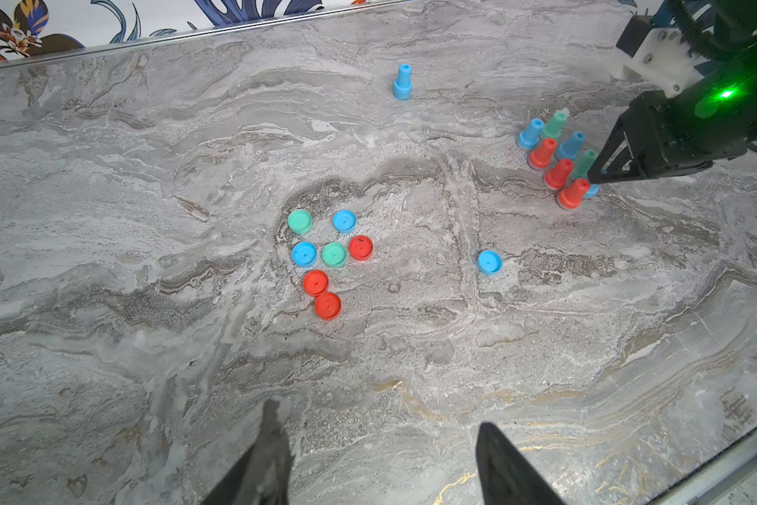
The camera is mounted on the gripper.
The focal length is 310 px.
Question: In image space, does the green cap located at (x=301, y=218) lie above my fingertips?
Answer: yes

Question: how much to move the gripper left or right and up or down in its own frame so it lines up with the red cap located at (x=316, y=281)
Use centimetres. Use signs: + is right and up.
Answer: (-6.8, -7.4)

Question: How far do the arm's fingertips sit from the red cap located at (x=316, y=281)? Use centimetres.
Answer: 24.3

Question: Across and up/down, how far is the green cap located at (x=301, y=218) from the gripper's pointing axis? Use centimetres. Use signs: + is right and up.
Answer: (-9.2, -3.0)

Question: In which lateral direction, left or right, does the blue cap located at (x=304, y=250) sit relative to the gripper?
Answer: left

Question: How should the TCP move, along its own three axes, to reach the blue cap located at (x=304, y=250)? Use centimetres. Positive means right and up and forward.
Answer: (-8.5, -5.3, 24.7)

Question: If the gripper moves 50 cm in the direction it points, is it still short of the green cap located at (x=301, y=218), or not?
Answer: no

